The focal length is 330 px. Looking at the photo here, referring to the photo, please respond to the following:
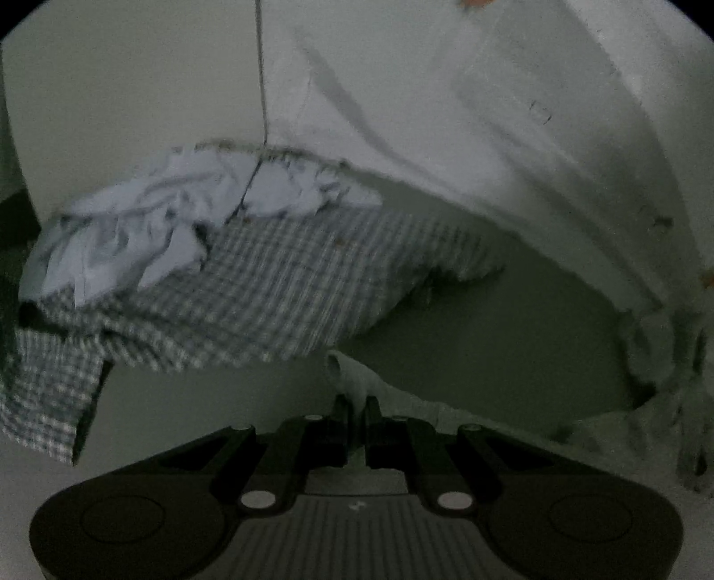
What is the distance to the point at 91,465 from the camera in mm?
166

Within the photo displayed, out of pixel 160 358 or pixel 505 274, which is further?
pixel 505 274

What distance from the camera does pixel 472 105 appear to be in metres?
0.347

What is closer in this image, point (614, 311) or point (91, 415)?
point (91, 415)

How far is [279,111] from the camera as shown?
446 millimetres

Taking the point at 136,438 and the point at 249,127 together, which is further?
the point at 249,127

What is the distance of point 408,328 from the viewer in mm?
284

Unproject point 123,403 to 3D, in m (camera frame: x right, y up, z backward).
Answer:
(-0.174, -0.059, -0.202)

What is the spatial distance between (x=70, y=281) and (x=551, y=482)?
371 mm

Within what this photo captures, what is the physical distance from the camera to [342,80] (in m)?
0.400

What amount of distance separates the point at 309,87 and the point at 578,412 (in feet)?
1.795

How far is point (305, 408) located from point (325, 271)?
120mm

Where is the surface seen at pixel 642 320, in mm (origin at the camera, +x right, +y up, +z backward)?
(349, 5, -298)

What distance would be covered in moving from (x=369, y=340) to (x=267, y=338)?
81mm

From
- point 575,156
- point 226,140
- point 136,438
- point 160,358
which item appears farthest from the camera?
point 226,140

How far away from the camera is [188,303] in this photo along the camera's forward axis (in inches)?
10.12

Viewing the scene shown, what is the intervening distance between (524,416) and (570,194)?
0.290 meters

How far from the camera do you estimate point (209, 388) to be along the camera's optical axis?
22.4cm

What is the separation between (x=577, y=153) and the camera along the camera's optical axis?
298 millimetres

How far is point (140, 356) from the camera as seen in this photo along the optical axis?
0.218 meters

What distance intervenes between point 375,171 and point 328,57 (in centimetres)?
20.2

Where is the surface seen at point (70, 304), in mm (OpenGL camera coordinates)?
(-265, 19, -227)

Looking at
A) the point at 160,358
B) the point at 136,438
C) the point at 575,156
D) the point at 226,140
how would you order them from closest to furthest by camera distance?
the point at 136,438 < the point at 160,358 < the point at 575,156 < the point at 226,140
